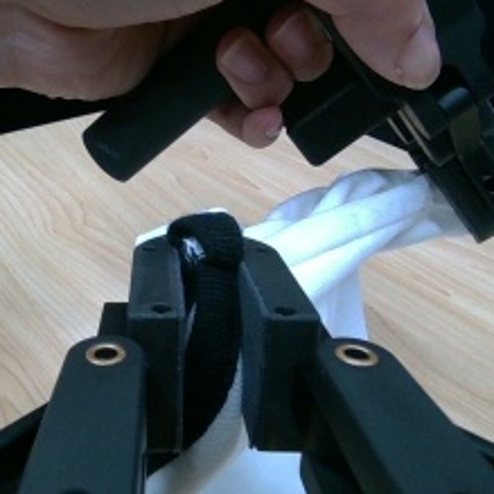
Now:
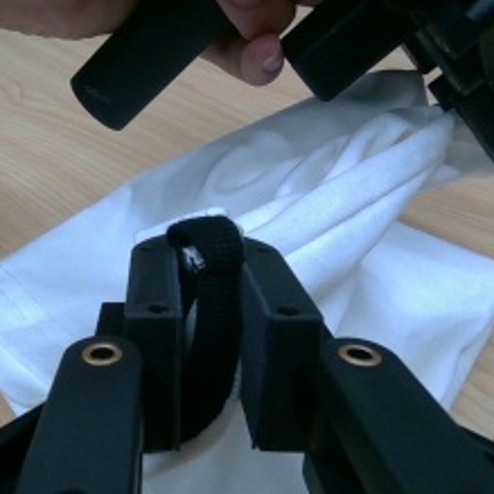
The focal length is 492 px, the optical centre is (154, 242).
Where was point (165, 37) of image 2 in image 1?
moved
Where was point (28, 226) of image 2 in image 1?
hidden
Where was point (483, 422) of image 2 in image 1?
out of view
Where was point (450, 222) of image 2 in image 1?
out of view
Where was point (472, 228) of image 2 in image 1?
out of view
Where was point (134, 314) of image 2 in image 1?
on the gripper
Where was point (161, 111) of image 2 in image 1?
hidden
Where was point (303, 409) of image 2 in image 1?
on the gripper
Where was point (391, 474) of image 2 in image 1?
on the gripper
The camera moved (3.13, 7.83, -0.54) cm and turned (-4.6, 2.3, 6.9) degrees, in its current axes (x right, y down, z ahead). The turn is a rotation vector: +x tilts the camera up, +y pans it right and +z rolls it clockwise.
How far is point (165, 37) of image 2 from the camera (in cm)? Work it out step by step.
Same point in image 1: it moved, so can't triangulate
Depth ~ 14.9 cm
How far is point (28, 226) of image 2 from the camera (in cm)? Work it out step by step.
Same point in image 1: hidden, so can't triangulate
Depth ~ 26.5 cm
